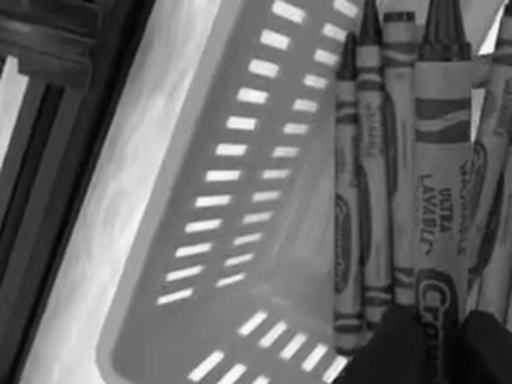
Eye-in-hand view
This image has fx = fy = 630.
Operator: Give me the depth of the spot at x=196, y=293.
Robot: 17.9 cm.
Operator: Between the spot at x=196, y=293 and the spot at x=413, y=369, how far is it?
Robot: 10.7 cm.
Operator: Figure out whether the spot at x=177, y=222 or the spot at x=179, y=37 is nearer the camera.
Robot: The spot at x=177, y=222.
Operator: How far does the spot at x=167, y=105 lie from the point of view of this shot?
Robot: 21.3 cm.
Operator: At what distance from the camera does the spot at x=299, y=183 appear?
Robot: 19.5 cm.
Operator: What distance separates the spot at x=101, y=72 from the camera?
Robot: 20.8 cm.
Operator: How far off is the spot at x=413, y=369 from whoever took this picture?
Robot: 7.8 cm.
